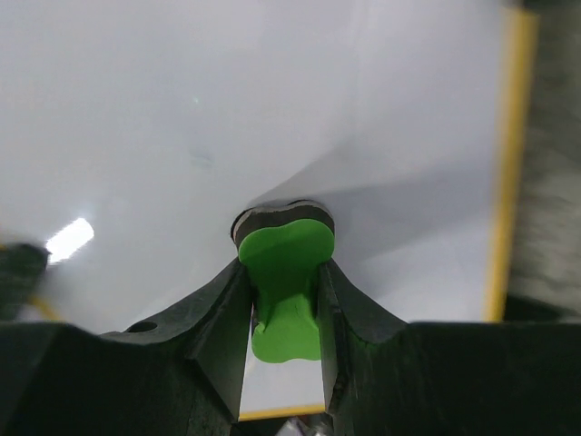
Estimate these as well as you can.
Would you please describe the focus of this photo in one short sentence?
The background is blurry, while the area near the gripper's tips is somewhat sharper.

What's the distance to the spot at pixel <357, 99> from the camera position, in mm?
111mm

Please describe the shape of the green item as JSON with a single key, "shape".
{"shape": "rounded at the ends with a narrower middle"}

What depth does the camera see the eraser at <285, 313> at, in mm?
86mm

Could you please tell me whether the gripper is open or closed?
Closed on an object

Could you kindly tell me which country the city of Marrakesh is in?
Morocco

